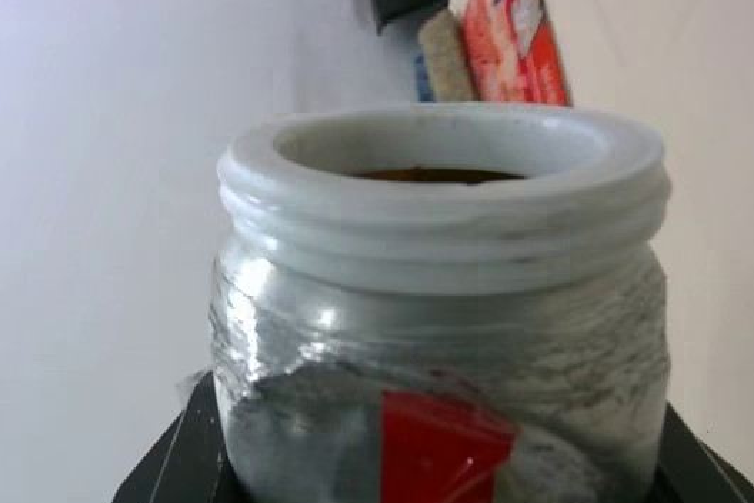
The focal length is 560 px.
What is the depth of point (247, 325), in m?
0.06
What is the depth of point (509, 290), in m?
0.05
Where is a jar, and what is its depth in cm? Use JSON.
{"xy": [481, 379], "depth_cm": 5.4}
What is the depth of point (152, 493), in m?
0.06
